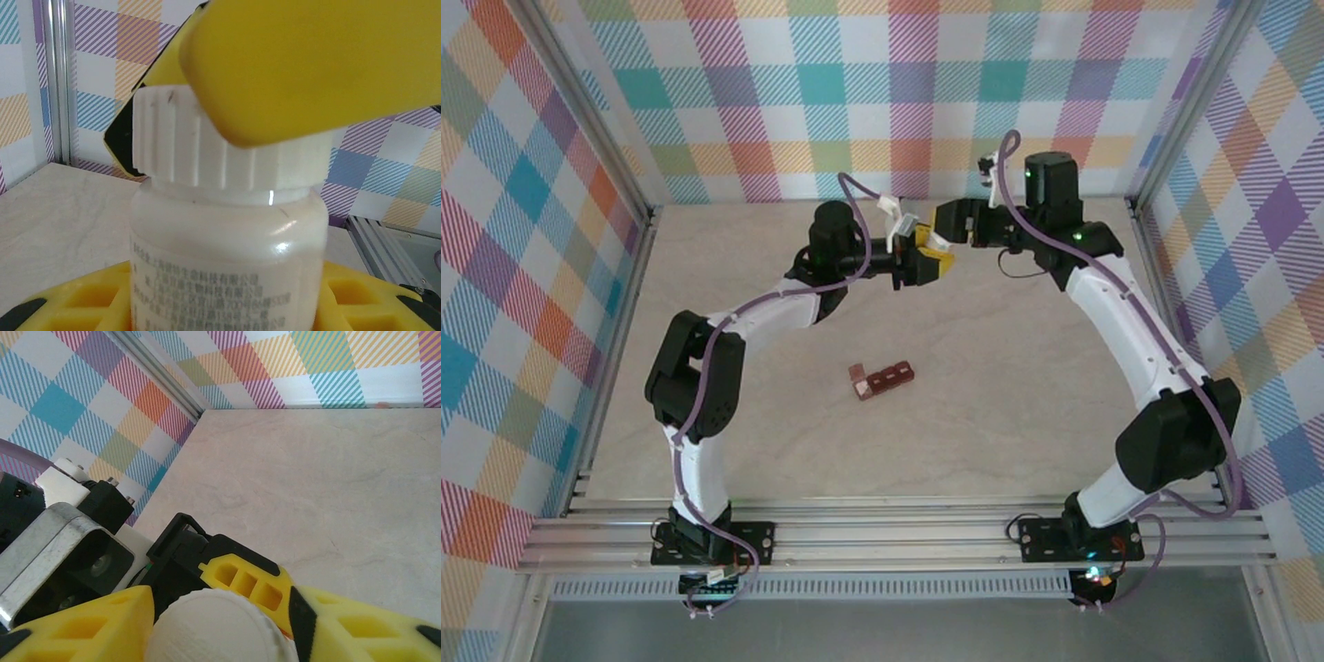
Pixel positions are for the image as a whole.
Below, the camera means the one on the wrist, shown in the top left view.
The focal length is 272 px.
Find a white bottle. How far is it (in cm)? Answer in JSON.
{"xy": [227, 248], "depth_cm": 4.8}
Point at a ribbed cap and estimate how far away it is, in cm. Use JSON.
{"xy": [207, 144], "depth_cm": 4.7}
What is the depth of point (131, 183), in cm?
61.8
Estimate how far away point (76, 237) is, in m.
0.445
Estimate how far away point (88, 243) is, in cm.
43.8
